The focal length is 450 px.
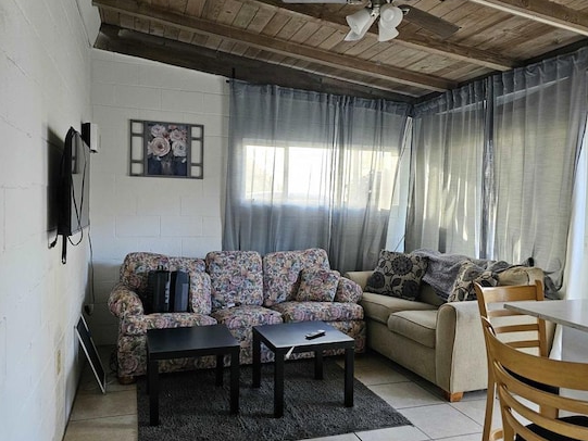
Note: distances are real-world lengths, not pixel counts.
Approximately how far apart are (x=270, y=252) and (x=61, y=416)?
8.36 feet

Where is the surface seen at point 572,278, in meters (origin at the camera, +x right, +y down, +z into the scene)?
(2.04, 0.43, 3.39)

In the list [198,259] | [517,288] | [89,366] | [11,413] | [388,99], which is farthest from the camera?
[388,99]

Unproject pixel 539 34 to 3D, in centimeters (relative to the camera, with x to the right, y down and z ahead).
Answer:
(178, -136, 333)

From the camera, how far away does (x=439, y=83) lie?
15.0ft

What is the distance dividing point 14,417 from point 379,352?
3053 mm

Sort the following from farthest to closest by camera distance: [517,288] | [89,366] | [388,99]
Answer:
[388,99] > [89,366] > [517,288]

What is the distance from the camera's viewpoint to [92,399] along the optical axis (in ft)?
9.85

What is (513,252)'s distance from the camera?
379 centimetres

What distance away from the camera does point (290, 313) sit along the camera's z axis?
3875mm

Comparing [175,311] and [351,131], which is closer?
[175,311]

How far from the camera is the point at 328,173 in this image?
4.85 meters

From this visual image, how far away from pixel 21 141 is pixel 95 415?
6.40ft

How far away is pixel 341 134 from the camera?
4.88m

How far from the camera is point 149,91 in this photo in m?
4.26

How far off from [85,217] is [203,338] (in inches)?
43.9

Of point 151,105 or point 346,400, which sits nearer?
point 346,400

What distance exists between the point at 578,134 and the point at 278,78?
8.99 ft

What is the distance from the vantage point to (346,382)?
3051mm

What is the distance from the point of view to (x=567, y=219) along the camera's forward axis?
3.38 m

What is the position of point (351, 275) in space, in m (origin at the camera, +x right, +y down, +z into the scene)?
(0.59, 0.56, 4.65)

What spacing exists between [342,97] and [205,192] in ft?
5.95

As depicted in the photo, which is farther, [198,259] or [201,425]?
[198,259]
